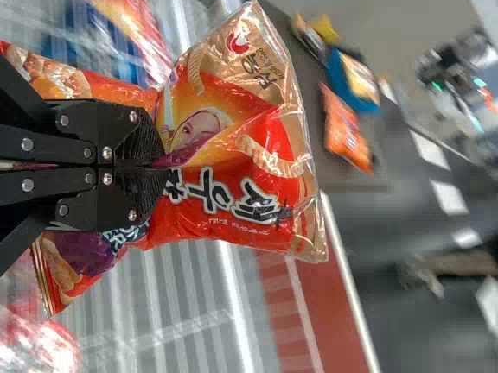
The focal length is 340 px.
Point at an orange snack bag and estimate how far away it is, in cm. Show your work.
Position in the image: (344, 140)
Endpoints: (324, 84), (353, 164)
Size in the image = sqrt((353 - 324)**2 + (164 - 84)**2) = 85 px
Real size ~ 32.6 cm
Distance = focal length * real size / size in the image = 340 * 32.6 / 85 = 130.4 cm
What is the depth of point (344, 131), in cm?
122.2
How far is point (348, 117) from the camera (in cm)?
131.5
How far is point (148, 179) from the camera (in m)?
0.152
